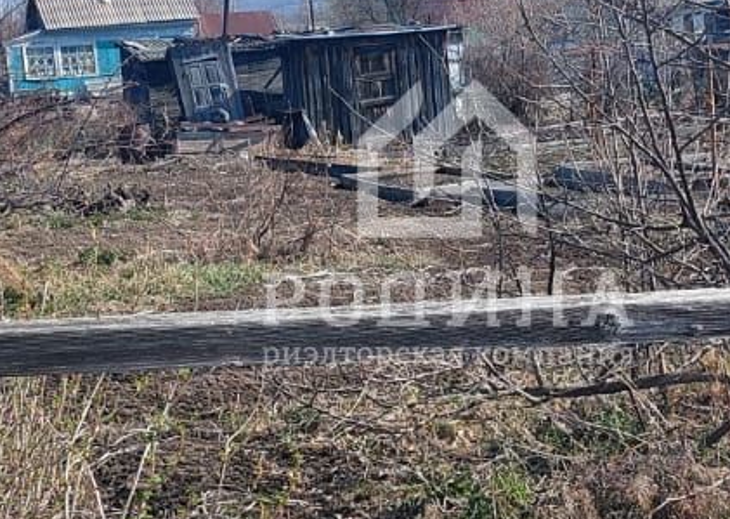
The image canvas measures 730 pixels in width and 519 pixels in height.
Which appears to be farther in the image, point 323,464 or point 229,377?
point 229,377

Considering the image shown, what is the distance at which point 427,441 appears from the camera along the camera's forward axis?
5.49 m

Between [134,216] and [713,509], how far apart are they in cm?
1117

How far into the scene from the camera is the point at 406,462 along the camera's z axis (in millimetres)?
5302

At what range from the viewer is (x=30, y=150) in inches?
431

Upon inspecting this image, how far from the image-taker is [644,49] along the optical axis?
16.8ft

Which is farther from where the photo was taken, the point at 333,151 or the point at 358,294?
the point at 333,151

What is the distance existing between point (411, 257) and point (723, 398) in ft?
19.2

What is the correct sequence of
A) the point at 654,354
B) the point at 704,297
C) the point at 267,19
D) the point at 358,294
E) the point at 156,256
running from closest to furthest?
the point at 704,297, the point at 654,354, the point at 358,294, the point at 156,256, the point at 267,19

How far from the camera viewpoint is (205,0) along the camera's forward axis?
72782 millimetres

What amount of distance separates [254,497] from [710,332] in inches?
93.1

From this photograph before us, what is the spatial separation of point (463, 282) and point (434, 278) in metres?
0.20

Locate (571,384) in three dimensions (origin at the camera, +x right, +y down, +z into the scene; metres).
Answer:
(0.84, 0.51, 5.42)

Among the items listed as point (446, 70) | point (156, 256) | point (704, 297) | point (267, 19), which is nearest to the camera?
point (704, 297)

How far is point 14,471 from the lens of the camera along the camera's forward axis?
3.42m

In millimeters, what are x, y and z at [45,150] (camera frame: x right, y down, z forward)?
(-2654, -914, 11359)

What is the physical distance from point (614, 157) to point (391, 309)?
2781 mm

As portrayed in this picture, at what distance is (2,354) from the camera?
2.87 meters

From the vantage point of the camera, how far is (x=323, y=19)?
66233 millimetres

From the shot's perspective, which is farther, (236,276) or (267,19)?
(267,19)

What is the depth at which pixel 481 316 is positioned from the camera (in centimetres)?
304

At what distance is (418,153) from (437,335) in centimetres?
1406

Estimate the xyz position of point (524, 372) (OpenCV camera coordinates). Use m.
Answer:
(0.69, 0.49, 5.76)
